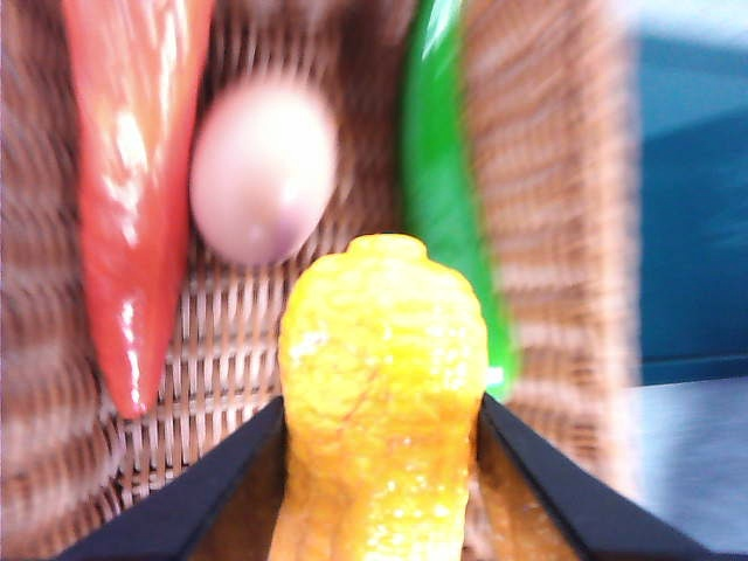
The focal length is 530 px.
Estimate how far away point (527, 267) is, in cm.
19.0
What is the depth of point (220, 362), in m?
0.19
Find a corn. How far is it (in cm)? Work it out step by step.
Pixel: (379, 396)
Endpoints: (282, 394), (480, 404)
Size in pixels = sqrt((480 - 282)^2 + (404 - 394)^2) = 198 px
Physical size: about 3.8 cm
Distance = focal length * physical size / size in pixels = 530 * 3.8 / 198 = 10.2 cm
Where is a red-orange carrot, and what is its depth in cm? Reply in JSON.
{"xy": [130, 177], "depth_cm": 14.7}
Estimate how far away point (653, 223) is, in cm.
24.6
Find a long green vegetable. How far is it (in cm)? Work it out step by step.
Pixel: (450, 199)
Endpoints: (405, 208), (475, 197)
Size in pixels = sqrt((475 - 405)^2 + (208 - 197)^2) = 71 px
Physical size: about 2.5 cm
Distance = focal length * physical size / size in pixels = 530 * 2.5 / 71 = 18.7 cm
